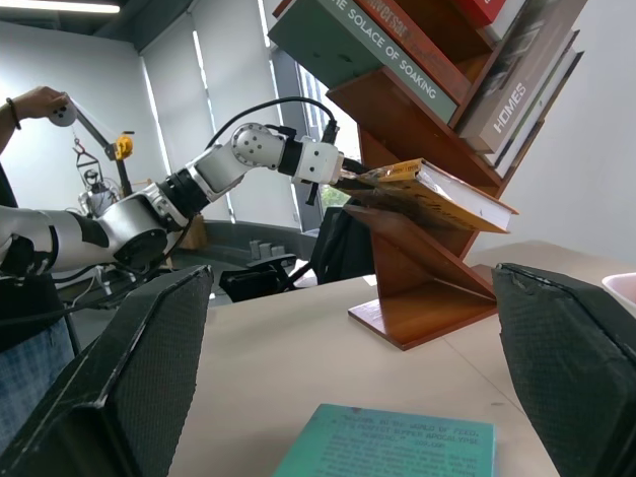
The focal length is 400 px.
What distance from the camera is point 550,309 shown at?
7.5cm

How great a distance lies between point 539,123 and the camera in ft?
1.56

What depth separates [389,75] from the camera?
0.39m

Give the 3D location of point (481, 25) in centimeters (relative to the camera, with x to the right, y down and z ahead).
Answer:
(16.6, -21.6, 40.1)

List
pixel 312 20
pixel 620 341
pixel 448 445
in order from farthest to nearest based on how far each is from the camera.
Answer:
pixel 312 20, pixel 448 445, pixel 620 341

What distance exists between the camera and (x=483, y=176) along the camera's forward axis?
1.529ft

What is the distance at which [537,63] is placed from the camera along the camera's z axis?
42.2 cm

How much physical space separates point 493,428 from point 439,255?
0.26m

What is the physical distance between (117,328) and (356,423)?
274mm

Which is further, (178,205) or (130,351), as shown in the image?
(178,205)

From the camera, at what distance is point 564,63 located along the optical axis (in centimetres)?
44.8

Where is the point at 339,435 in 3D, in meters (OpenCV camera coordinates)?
(0.016, 0.148, 0.298)

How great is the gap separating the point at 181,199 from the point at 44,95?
661 millimetres

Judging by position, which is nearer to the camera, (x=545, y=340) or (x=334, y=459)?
(x=545, y=340)

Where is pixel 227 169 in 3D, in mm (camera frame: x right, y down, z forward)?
(-108, -82, 479)

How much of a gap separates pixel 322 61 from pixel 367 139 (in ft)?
0.49

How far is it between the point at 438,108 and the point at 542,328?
1.257ft

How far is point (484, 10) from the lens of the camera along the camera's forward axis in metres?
0.39

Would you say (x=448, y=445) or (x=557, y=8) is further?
(x=557, y=8)

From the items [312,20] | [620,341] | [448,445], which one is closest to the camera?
[620,341]

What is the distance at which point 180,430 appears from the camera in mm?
78

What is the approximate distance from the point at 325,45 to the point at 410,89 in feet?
0.32

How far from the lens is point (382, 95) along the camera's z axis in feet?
1.41
